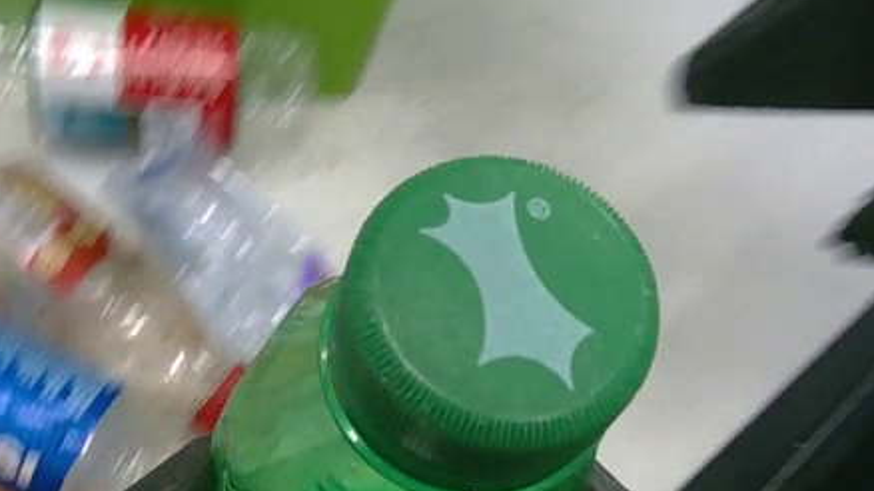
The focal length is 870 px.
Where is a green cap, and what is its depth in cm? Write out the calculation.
Pixel: (493, 324)
Opposite edges: (349, 258), (629, 398)
Span in the image = √((629 − 349)² + (398 − 258)²) = 313 px
Actual span ≈ 2.7 cm
Depth = focal length × actual span / span in the image = 870 × 2.7 / 313 = 7.5 cm
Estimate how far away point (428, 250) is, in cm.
7.6
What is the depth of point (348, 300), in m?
0.077
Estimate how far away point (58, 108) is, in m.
0.387
